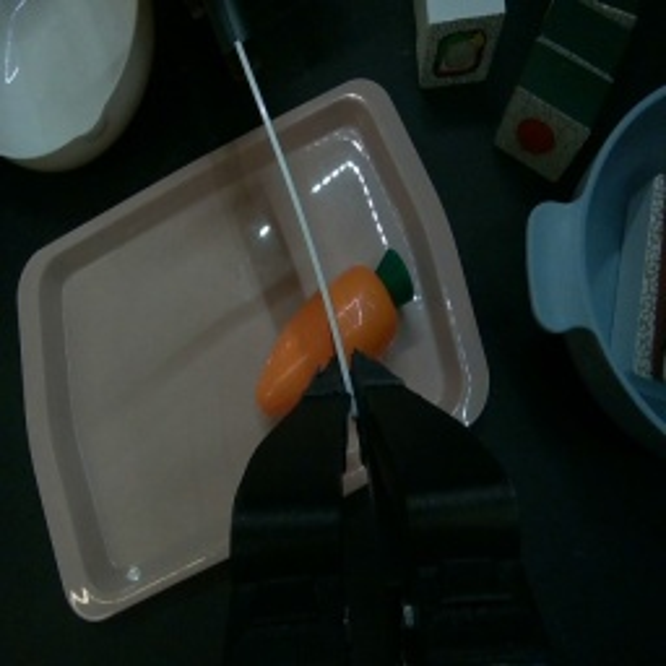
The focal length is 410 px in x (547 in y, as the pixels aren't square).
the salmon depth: No salmon visible
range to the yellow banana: Can't see any yellow banana
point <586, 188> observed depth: 16 cm
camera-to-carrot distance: 18 cm
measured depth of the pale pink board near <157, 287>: 22 cm
